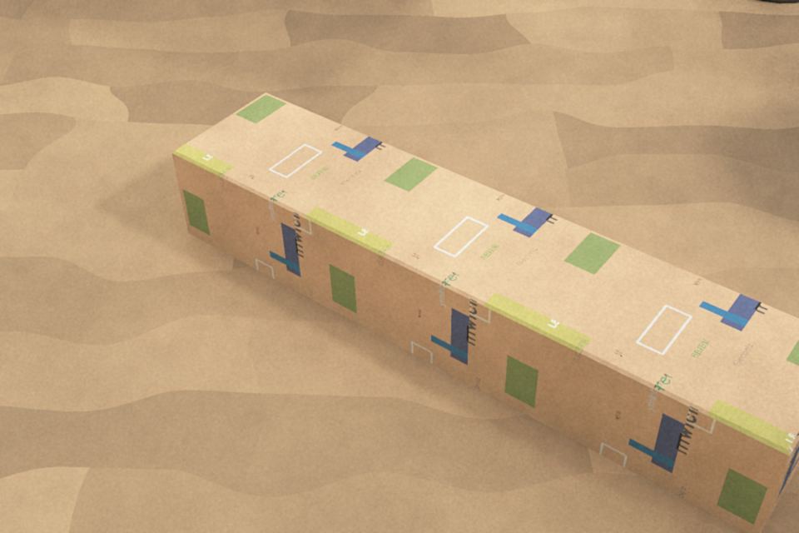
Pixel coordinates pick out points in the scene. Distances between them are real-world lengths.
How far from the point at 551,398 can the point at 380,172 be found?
3.49 inches

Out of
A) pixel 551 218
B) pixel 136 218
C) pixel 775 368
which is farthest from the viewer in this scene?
pixel 136 218

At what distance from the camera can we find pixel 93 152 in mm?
379

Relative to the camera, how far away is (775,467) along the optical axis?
23.1cm

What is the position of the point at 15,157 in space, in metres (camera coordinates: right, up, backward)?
(-0.145, 0.041, -0.377)

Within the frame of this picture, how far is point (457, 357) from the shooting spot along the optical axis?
0.932 feet

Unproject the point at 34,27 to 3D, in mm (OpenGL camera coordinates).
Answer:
(-166, 109, -454)

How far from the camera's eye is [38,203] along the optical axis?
0.356 meters

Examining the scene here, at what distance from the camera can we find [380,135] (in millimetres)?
384

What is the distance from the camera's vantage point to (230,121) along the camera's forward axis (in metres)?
0.330

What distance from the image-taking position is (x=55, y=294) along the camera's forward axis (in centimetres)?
32.0

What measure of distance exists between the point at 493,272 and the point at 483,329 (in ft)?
0.052

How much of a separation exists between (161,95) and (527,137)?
0.150m

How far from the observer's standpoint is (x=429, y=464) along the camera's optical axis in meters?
0.268

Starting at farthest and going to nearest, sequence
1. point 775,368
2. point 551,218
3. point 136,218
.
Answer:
point 136,218, point 551,218, point 775,368

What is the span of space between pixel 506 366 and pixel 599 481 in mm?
39

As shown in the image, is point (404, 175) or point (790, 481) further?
point (404, 175)

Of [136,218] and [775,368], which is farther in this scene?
[136,218]

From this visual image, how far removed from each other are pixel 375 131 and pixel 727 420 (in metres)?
0.196

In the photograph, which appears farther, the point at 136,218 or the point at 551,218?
the point at 136,218

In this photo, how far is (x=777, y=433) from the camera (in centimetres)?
23.0

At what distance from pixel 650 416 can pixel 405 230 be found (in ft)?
0.283

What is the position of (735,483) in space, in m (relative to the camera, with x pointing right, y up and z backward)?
(0.081, -0.052, -0.242)
